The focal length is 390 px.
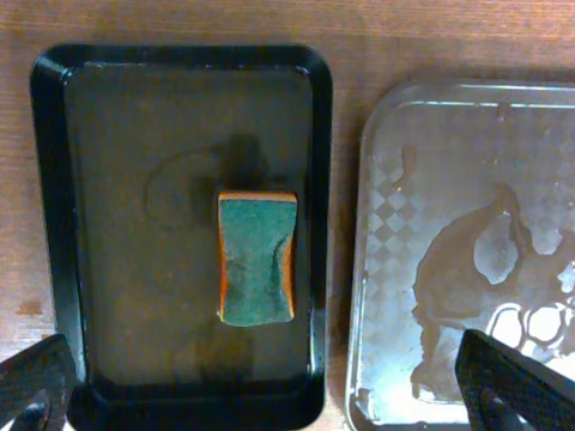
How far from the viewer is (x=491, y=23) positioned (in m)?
0.299

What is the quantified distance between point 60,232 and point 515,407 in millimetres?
291

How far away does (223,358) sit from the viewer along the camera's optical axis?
0.314m

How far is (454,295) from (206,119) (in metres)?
0.245

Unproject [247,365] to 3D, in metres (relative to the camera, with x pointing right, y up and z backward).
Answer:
(-0.033, -0.124, -0.318)

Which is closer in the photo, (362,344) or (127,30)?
(127,30)

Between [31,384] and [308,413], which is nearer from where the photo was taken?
[31,384]

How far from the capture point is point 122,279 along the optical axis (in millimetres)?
295

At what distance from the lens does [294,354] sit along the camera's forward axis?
1.053 ft

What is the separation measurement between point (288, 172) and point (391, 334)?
0.160m

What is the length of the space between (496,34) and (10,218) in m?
0.392

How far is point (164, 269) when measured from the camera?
0.297 m

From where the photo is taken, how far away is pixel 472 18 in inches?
11.68

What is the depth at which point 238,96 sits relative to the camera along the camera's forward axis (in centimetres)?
28.4

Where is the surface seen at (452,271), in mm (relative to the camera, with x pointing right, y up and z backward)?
(135, -46, -325)

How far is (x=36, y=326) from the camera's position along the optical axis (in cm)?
29.4

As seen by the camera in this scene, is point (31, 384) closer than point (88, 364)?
Yes
